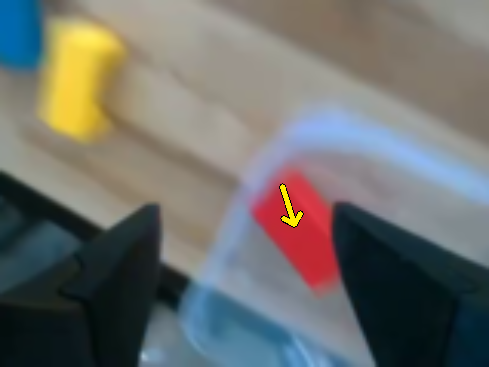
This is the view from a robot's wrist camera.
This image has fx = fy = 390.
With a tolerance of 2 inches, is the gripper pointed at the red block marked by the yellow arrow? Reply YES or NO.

NO

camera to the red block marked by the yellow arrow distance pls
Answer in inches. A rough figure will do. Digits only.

8

